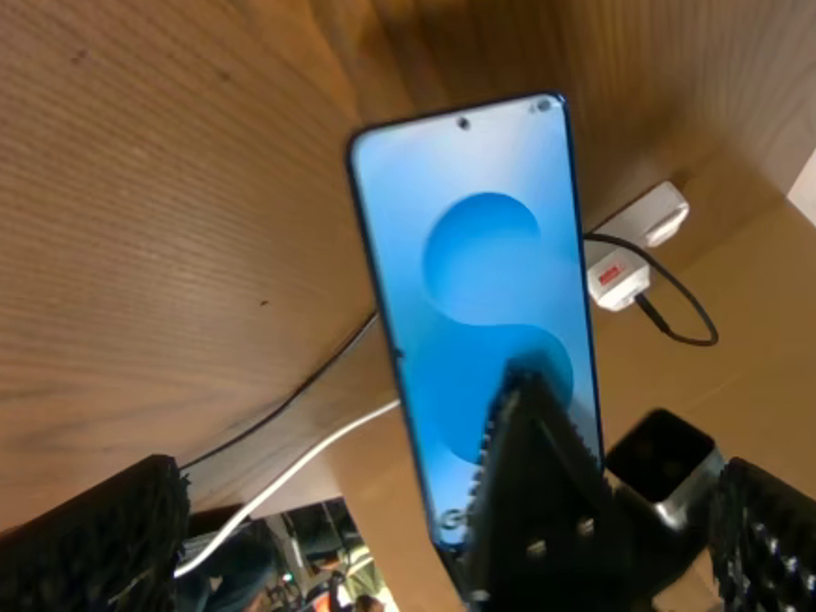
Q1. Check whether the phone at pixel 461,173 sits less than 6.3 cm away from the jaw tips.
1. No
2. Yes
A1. 1

